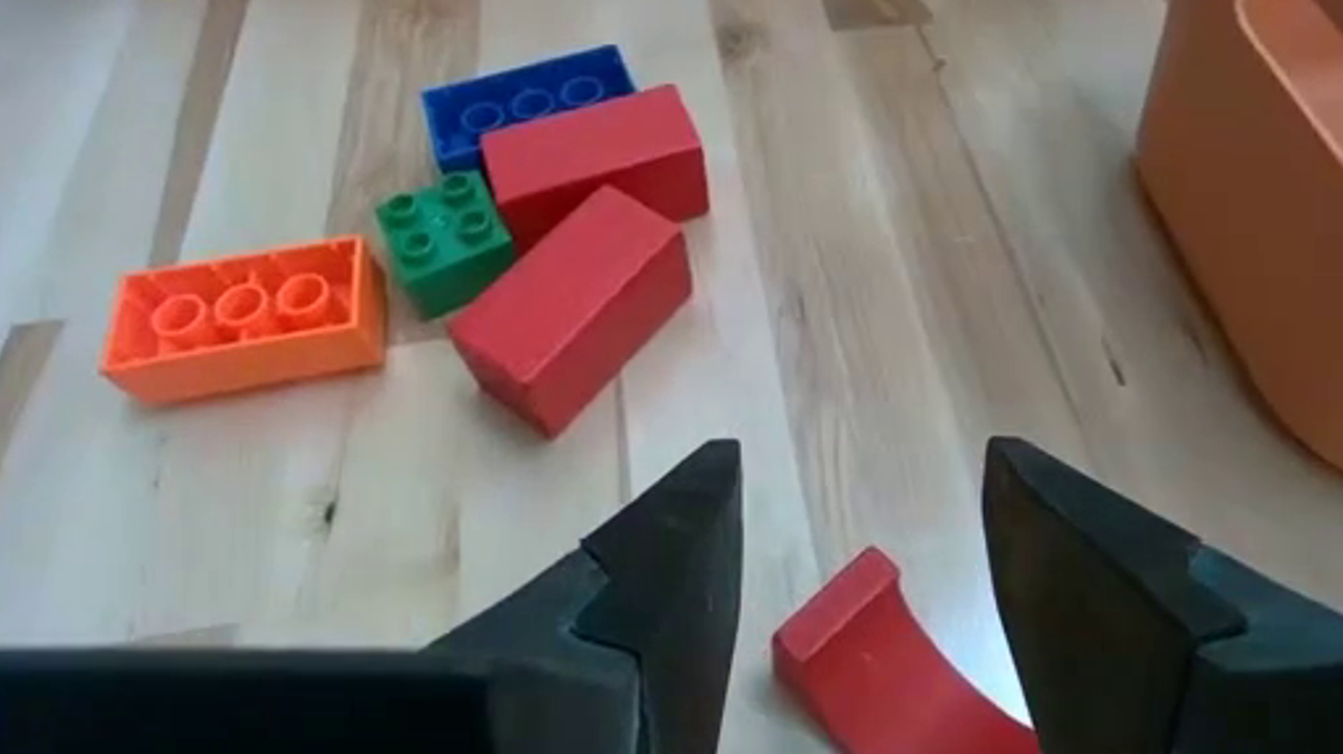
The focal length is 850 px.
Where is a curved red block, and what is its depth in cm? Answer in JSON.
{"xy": [936, 747], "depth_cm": 17.8}
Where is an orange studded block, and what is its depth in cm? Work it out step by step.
Position in the image: (235, 324)
Endpoints: (232, 259), (253, 386)
Span in pixels = √((253 - 232)² + (386 - 259)²) = 129 px
True span ≈ 3.6 cm
Depth = focal length × true span / span in pixels = 850 × 3.6 / 129 = 23.7 cm
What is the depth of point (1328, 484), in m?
0.22
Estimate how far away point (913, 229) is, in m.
0.27
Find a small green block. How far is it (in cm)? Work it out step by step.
Position in the image: (440, 224)
Endpoints: (391, 269), (497, 216)
Span in pixels = √((497 - 391)² + (269 - 216)²) = 119 px
True span ≈ 3.3 cm
Depth = focal length × true span / span in pixels = 850 × 3.3 / 119 = 23.6 cm
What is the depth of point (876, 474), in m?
0.22
